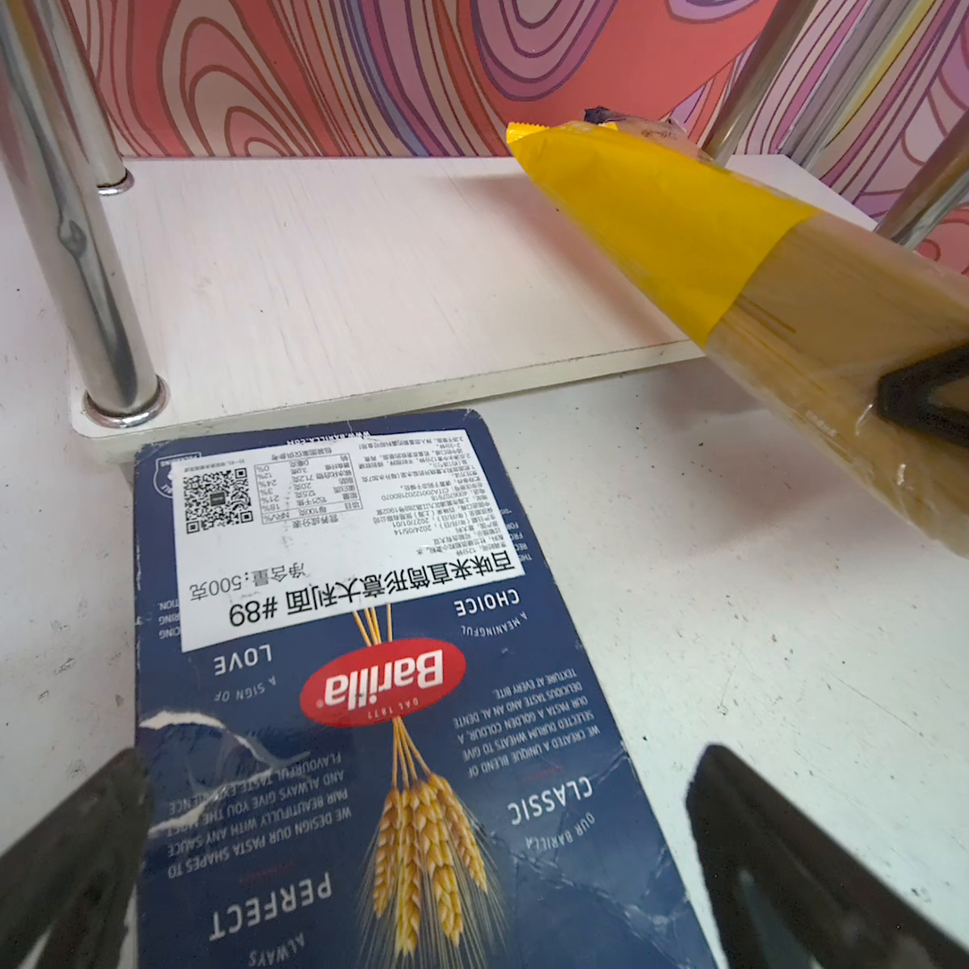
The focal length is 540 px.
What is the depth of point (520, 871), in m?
0.144
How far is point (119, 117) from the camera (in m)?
0.449
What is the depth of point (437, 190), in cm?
36.3
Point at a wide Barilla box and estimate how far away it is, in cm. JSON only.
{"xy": [404, 809], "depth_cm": 14.6}
